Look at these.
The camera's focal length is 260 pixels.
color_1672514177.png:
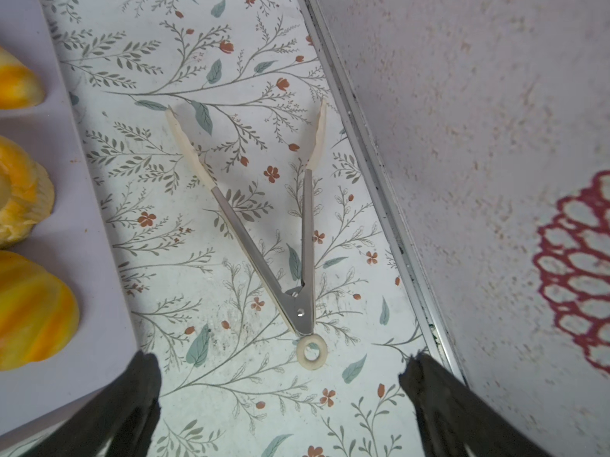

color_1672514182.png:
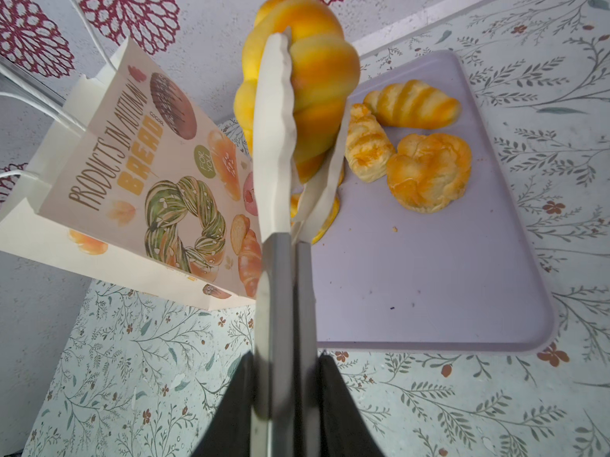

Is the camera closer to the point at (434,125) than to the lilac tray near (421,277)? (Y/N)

N.

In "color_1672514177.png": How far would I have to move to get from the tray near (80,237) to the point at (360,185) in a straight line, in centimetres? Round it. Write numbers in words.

Twenty-eight centimetres.

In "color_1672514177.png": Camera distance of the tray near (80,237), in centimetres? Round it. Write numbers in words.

Twenty-one centimetres.

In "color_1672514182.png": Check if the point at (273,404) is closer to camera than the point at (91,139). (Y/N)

Y.

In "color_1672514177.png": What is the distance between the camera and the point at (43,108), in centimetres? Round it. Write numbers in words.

Twenty-two centimetres.

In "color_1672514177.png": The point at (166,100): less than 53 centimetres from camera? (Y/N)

Y.

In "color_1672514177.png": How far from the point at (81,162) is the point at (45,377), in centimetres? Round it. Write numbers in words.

Seventeen centimetres.

